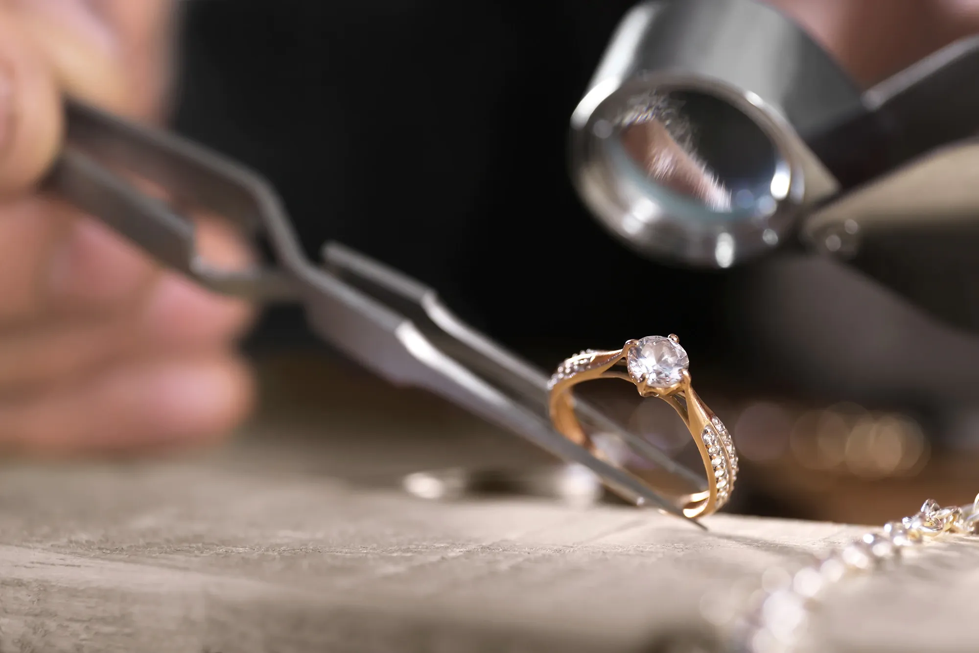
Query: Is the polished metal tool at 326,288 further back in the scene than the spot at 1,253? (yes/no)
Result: No.
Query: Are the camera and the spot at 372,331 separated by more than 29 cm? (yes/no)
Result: No.
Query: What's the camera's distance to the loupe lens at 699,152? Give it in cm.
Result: 15.6 cm.
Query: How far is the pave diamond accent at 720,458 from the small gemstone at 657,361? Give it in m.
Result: 0.013 m.
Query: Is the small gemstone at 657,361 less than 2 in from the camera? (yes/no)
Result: No.
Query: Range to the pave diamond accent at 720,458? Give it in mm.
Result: 130 mm.
